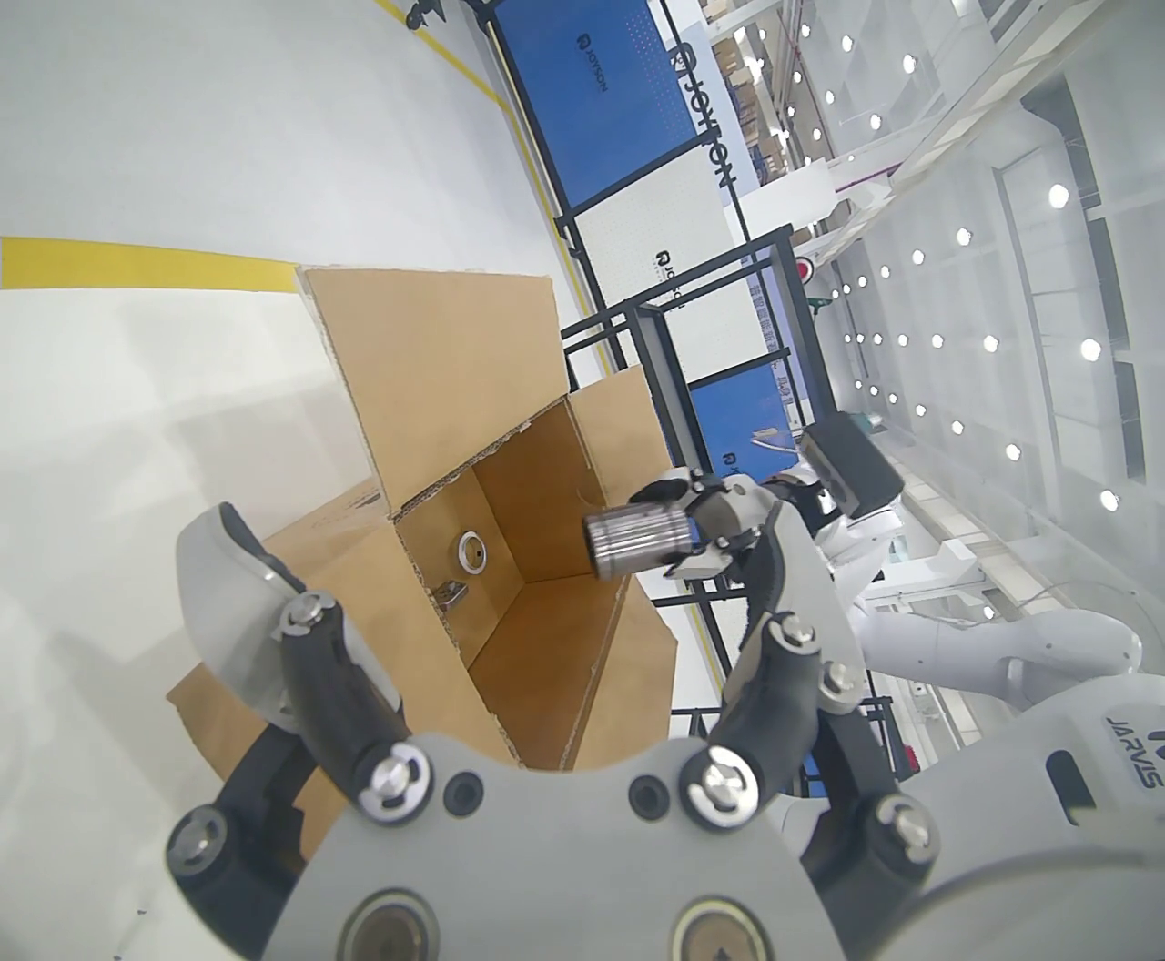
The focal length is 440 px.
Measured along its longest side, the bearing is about 8 centimeters.
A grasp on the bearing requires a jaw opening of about 5 centimeters.
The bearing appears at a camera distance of 32 centimeters.
